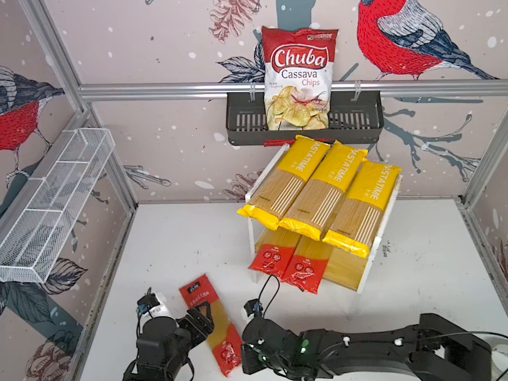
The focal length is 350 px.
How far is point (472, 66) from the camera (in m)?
0.929
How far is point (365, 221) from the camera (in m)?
0.701
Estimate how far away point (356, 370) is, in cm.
57.5
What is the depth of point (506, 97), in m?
0.990
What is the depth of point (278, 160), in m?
0.841
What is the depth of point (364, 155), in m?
0.858
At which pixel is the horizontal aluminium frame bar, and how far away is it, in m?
(438, 90), 0.961 m
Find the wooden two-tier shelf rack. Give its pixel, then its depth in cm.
(250, 190), 75.9 cm
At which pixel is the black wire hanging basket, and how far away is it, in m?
(356, 116), 0.960 m
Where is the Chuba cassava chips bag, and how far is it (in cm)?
(298, 62), 85.5 cm
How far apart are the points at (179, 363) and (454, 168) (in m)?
1.042
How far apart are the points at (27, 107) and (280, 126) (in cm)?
58.3
